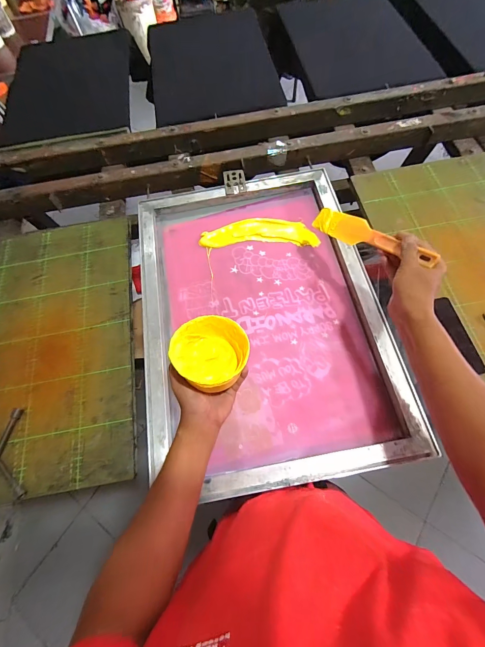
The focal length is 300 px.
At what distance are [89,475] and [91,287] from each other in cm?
38.9

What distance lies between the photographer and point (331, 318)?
2.000 ft

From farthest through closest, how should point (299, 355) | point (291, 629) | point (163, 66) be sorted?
point (163, 66) → point (299, 355) → point (291, 629)

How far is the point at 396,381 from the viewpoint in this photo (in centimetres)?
52.7

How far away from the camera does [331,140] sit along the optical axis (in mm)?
764

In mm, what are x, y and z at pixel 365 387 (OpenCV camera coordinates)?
(224, 117, 546)

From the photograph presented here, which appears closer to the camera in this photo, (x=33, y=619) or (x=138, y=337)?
(x=138, y=337)

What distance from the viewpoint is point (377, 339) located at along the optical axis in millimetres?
560

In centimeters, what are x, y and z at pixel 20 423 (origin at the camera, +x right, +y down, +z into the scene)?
(-41.2, 18.5, 55.7)

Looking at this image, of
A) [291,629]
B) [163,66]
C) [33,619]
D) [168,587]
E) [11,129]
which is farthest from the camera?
[11,129]

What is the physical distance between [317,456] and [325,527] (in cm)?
17.1

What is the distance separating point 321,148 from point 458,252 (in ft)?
1.372

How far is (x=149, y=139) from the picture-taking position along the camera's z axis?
0.813 metres

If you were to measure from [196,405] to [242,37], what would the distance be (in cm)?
120.4

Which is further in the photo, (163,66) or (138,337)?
(163,66)

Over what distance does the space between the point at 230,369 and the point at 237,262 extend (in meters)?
0.296

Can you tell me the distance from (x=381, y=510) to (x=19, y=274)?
1.573 metres

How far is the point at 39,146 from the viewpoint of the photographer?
2.704 feet

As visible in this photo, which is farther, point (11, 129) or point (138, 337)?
point (11, 129)

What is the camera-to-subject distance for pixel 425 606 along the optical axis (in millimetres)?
226

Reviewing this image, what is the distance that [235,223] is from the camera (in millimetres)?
713

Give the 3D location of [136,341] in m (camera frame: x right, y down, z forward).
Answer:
(-0.219, 0.037, 0.621)

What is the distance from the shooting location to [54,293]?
0.685 m
